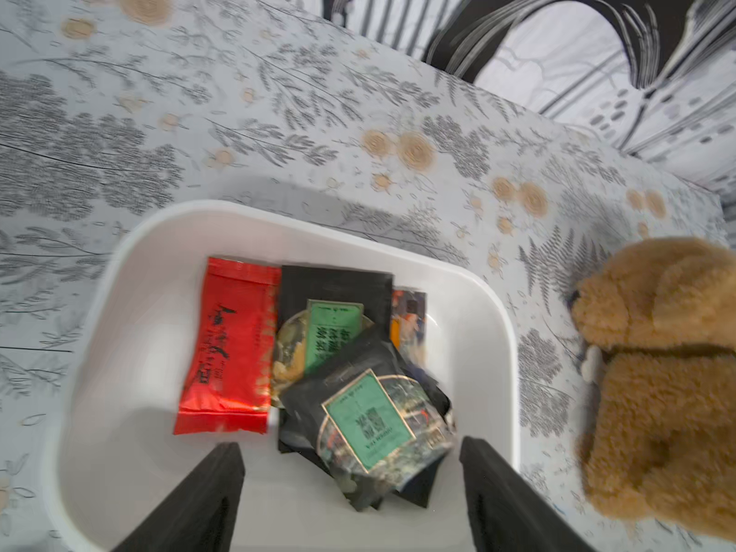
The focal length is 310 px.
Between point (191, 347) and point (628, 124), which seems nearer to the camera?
point (191, 347)

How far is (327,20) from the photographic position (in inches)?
12.34

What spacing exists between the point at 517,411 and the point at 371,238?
0.529 ft

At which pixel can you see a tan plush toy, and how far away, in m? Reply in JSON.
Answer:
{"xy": [673, 373], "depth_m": 0.271}

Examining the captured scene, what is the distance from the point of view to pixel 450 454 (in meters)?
0.239

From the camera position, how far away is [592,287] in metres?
0.324

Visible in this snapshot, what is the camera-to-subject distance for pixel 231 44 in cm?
26.6

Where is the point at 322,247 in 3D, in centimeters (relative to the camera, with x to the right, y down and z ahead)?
(-3.0, -1.7, 20.0)

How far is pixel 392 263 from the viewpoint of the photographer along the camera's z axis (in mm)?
212

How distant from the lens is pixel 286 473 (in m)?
0.203

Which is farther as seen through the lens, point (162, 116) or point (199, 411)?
point (162, 116)

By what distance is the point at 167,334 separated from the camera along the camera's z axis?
0.641 feet

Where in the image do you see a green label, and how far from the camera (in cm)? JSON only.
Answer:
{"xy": [369, 426], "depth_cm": 19.7}

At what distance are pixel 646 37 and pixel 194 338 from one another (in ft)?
1.596

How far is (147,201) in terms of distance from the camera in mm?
211

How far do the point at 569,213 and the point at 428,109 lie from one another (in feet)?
0.662

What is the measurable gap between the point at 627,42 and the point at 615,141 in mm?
132

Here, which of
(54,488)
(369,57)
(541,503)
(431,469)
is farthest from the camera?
(369,57)

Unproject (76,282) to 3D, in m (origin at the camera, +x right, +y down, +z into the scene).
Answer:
(-0.187, 0.004, 0.185)
